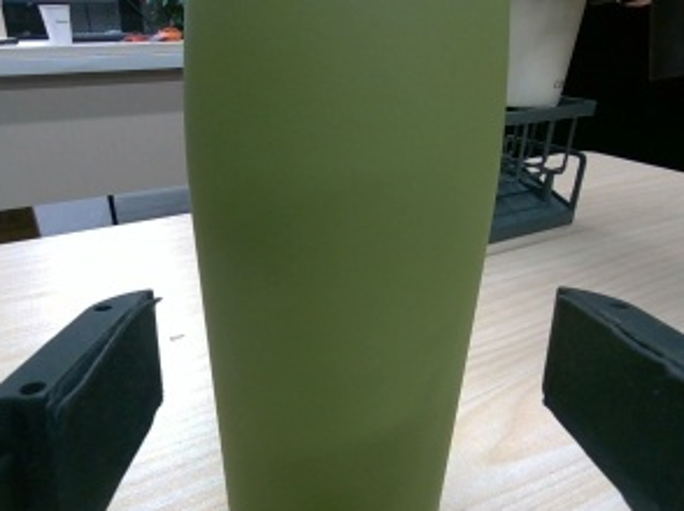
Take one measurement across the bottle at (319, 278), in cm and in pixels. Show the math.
Real span ~ 6.2 cm
Edges: (201, 278), (480, 278)
Span in pixels = 480 - 201 = 279 px
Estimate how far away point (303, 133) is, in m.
0.086
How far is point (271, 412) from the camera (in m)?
0.115
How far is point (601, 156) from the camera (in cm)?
70.9
